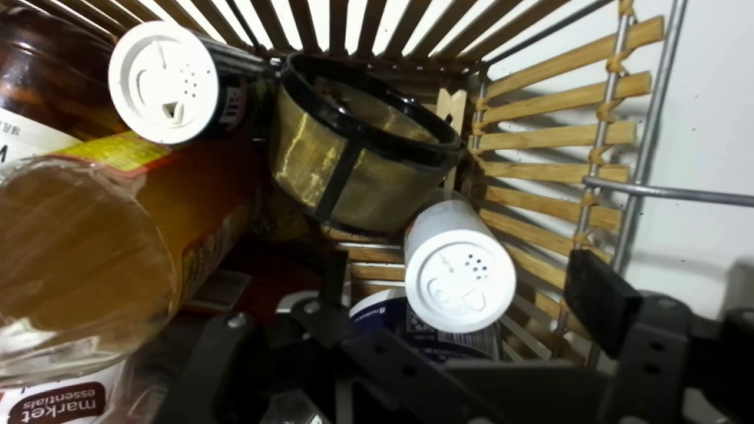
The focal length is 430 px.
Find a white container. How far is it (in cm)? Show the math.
Position in the image: (459, 264)
Edges: (409, 300), (492, 235)
Apparent size = √((492 - 409)² + (300 - 235)²) = 105 px
Real size ≈ 3.9 cm
Distance from the camera = focal length · real size / apparent size = 430 · 3.9 / 105 = 16.0 cm
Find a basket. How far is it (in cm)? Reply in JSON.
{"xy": [485, 56], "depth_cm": 21.9}
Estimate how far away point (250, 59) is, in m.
0.19
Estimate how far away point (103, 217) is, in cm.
13.4
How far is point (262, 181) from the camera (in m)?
0.24
